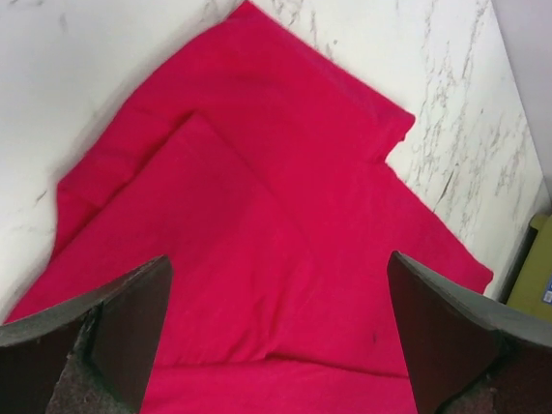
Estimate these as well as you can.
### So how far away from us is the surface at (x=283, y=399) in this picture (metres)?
0.367 m

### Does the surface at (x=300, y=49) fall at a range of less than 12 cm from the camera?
no

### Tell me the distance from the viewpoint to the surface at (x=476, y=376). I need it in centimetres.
8.1 cm

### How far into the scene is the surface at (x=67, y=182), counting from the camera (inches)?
8.2 in

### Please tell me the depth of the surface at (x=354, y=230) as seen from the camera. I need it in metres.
0.380 m

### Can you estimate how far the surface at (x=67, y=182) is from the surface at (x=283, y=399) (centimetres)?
28.5 cm

